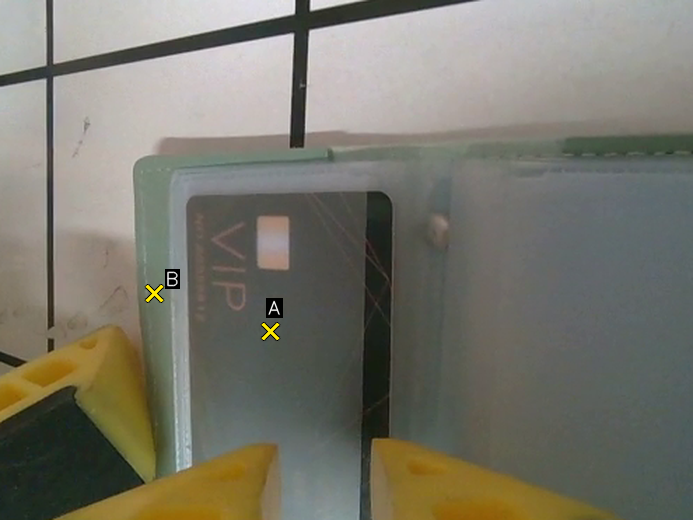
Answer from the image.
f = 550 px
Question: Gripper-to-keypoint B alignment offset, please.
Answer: Adjust 4.4 centimetres to the left and 0.0 centimetres up.

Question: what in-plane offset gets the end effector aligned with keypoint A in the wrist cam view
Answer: 1.1 centimetres to the left and 0.6 centimetres up, roughly.

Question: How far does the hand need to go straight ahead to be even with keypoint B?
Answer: 6.0 centimetres or so.

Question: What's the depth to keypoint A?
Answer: I'd estimate 12.0 centimetres.

